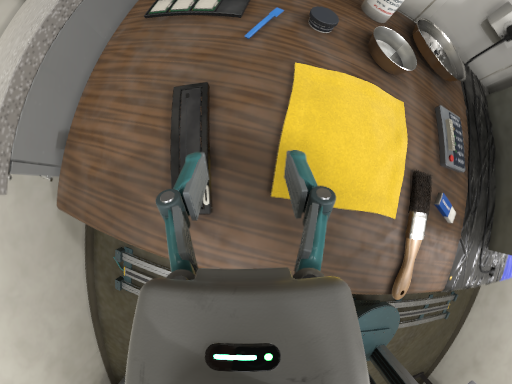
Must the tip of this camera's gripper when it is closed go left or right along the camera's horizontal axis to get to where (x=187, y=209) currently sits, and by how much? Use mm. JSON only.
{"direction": "left", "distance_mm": 36}

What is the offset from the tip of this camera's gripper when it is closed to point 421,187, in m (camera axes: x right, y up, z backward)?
(0.235, -0.006, -0.068)

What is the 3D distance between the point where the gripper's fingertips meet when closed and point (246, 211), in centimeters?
8.1

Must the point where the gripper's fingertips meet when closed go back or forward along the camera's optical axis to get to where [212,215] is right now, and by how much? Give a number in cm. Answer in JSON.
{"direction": "forward", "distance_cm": 7.3}

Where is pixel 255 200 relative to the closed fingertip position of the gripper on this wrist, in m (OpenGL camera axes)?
(0.007, -0.022, -0.074)

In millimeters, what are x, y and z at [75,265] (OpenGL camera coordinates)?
(-1065, -434, -752)

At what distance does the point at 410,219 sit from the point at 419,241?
0.038m

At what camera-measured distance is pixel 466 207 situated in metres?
0.220

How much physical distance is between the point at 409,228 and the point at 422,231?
2.6 cm

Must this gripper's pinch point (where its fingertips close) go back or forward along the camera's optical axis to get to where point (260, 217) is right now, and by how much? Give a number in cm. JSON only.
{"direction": "forward", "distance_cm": 7.4}

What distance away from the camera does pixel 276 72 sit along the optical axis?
20.8 cm

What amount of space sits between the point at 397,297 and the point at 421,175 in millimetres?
177

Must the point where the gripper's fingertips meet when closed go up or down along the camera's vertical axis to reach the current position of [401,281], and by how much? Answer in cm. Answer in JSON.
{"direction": "down", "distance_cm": 13.8}

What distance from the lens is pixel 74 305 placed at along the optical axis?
0.697 meters

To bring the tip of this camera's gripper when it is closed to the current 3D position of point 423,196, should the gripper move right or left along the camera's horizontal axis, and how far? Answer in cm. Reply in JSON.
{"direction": "right", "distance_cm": 23.9}

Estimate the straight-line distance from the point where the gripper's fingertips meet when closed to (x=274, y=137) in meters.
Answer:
0.092

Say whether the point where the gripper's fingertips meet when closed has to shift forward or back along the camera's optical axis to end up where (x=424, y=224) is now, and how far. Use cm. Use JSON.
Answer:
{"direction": "forward", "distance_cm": 6.7}

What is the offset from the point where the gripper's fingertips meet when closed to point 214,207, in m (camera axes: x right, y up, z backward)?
(-0.038, -0.029, -0.073)

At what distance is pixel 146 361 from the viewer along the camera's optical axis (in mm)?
33

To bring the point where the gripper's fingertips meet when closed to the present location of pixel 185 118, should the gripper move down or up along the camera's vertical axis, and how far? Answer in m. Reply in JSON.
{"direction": "up", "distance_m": 0.067}
